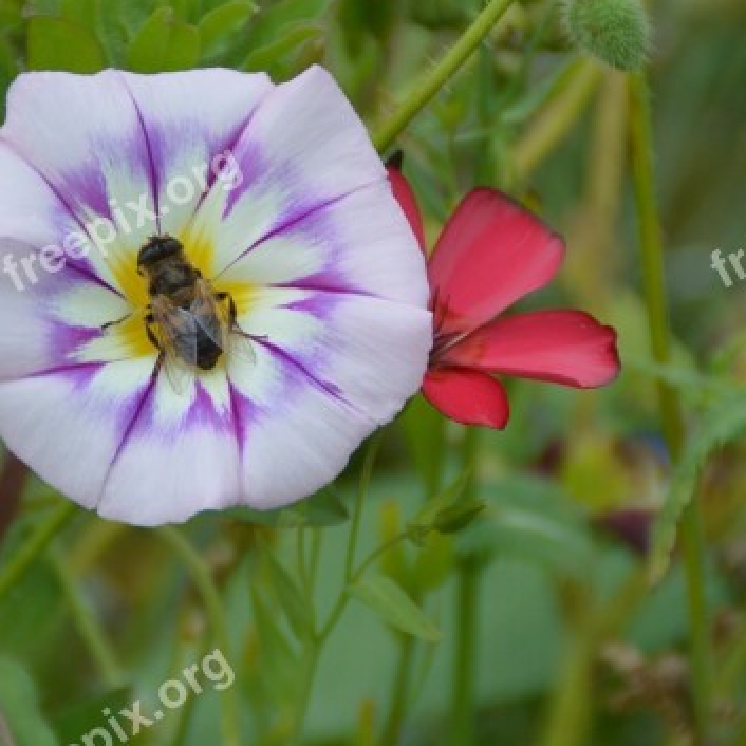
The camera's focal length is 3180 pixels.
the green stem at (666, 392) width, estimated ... 0.2 cm.
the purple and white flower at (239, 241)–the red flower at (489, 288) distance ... 2.3 cm.
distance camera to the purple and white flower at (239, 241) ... 28.8 cm.
